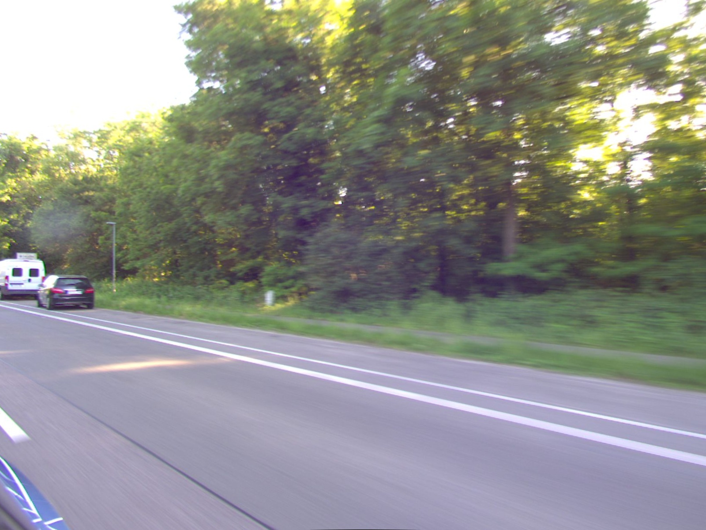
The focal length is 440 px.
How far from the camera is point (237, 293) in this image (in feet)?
75.5

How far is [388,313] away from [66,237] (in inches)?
1322

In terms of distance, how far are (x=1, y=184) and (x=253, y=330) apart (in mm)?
64893

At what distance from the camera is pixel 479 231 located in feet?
52.7

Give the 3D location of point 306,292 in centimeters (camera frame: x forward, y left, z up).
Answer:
(2034, 211, -122)

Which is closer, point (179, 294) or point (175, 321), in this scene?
point (175, 321)

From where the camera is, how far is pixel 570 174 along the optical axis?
15053mm

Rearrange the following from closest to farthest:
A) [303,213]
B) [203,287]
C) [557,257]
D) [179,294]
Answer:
1. [557,257]
2. [303,213]
3. [203,287]
4. [179,294]

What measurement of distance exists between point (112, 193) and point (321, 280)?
92.5 feet

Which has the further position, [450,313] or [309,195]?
[309,195]

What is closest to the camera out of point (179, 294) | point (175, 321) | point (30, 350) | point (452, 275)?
point (30, 350)

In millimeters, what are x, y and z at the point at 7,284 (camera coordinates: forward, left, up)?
(27525, 21040, -1154)

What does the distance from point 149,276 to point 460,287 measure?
24.5 metres

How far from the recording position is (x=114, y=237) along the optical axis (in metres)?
32.6

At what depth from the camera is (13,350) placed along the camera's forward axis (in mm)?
8967

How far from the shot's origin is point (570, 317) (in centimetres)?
1177

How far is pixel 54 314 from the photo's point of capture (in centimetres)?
1875

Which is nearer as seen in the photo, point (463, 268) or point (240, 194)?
point (463, 268)

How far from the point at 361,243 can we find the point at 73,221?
103 ft

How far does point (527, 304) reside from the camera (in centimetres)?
1311

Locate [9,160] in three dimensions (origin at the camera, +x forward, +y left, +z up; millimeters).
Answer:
(59200, 45001, 13319)

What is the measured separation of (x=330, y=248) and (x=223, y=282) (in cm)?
977

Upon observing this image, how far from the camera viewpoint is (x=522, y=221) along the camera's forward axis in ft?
49.9
